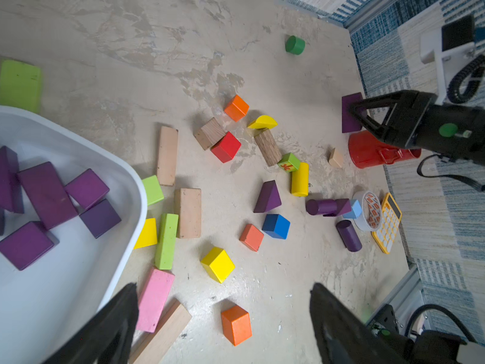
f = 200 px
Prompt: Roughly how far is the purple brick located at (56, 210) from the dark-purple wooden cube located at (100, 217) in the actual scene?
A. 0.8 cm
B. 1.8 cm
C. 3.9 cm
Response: C

